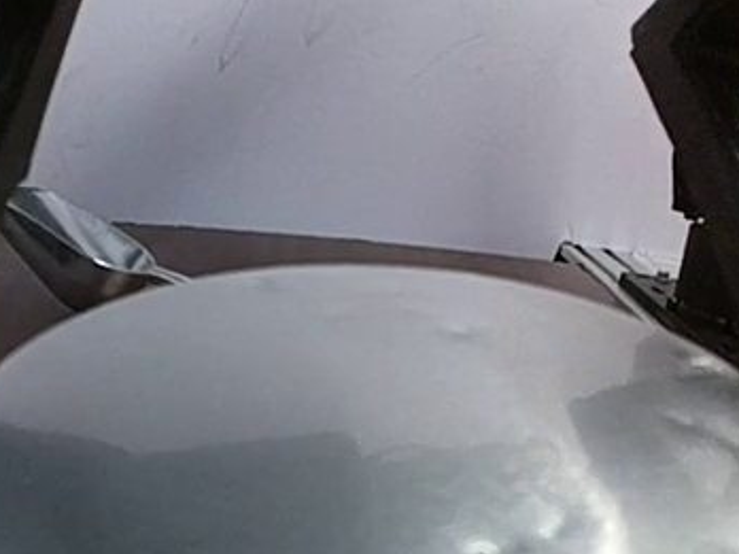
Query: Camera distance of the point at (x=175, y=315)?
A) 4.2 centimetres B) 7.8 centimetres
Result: B
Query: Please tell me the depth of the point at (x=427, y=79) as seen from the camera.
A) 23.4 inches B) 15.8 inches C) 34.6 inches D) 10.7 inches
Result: A
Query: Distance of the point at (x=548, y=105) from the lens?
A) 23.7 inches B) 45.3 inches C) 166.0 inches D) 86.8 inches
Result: A
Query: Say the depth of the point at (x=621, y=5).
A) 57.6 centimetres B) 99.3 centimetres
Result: A
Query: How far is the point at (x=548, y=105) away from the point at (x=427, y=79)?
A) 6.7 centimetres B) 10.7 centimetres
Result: B
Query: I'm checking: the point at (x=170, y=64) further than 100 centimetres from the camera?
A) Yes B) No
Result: B
